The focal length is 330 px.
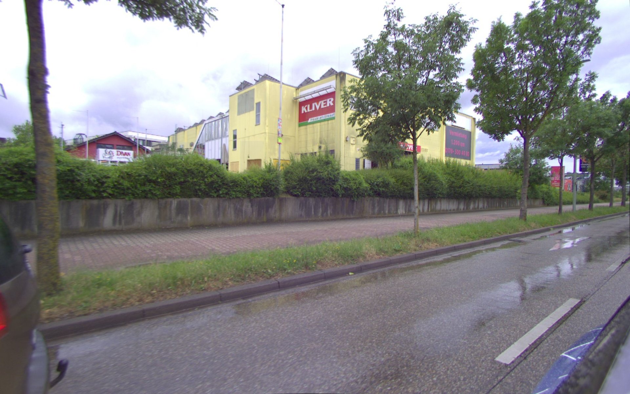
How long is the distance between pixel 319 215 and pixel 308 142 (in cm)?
1956

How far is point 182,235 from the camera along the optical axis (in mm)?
9090

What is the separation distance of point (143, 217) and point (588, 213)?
26.2 metres

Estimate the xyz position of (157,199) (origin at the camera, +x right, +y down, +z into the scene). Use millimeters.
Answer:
(-4852, 185, 10322)

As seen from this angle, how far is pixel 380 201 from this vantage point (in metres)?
17.5

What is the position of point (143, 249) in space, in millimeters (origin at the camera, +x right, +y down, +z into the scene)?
(-3740, 1199, 7300)

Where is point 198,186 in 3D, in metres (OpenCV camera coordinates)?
(-3.81, -0.22, 11.01)

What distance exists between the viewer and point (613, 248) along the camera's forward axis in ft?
31.7

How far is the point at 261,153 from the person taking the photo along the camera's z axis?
107ft

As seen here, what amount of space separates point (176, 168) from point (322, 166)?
635cm

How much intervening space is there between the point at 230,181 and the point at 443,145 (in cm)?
3588

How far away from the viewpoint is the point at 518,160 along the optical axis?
32.8 m

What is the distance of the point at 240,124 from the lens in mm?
36164

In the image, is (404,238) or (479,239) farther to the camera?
(479,239)

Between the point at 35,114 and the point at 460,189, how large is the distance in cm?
2263

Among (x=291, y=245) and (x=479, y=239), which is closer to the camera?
(x=291, y=245)

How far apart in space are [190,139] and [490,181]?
50316 millimetres

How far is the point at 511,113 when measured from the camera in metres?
14.9

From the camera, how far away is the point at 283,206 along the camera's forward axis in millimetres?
13394

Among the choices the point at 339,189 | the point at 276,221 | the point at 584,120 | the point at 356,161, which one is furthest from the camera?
the point at 356,161

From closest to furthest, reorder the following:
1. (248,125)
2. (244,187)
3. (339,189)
(244,187) → (339,189) → (248,125)

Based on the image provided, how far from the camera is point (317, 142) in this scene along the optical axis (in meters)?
32.4

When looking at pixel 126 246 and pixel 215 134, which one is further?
pixel 215 134
